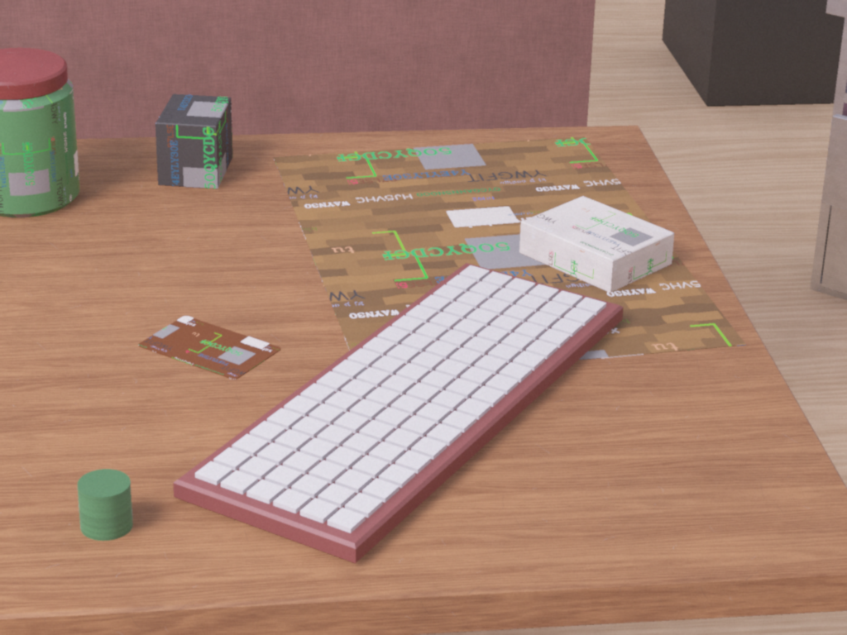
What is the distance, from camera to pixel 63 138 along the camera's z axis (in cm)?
149.9

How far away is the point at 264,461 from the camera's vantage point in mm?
1168

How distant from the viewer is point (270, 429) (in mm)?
1202

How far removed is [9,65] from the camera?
1.491 metres

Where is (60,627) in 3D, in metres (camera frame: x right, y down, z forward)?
(-0.201, 0.172, 1.062)

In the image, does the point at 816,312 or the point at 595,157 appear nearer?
the point at 595,157

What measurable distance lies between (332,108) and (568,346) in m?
0.706

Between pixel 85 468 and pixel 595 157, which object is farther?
pixel 595 157

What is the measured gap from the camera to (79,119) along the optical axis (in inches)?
75.78

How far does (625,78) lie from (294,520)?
282.7 centimetres

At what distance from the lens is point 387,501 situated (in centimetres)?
113.7

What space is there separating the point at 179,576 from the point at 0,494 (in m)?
0.143

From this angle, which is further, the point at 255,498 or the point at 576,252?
the point at 576,252

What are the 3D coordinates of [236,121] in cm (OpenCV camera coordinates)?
(-18.9, -19.9, 194.5)

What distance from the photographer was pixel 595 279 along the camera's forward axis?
4.670 ft

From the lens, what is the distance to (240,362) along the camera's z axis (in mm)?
1311

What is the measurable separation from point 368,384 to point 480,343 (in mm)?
96
